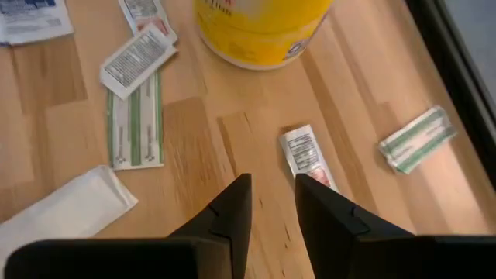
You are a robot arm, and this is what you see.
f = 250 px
### The plain white packet @ <94, 200> is not as close as the small red-printed packet @ <298, 142> to which side edge of the photo, right or left?
(A) right
(B) left
A

### Suppose the robot picks up the small red-printed packet @ <298, 142>, then the plain white packet @ <94, 200>. Which way does its hand move between the picks, left or right?
(A) right
(B) left
B

